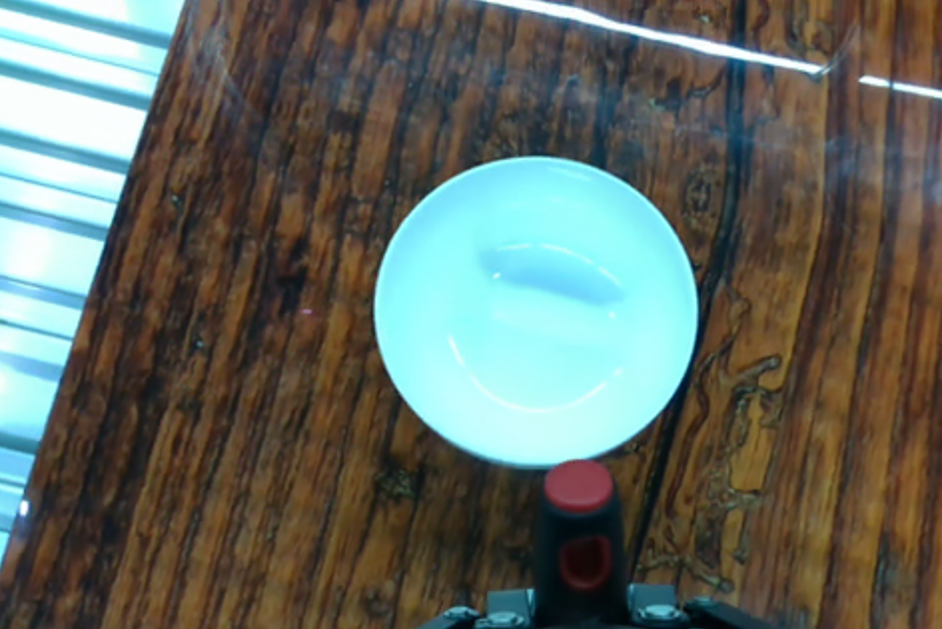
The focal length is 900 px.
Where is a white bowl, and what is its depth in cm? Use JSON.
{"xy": [535, 294], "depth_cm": 49.7}
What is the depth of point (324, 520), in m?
0.47
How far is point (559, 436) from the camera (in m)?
0.45
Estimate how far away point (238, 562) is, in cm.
46.5
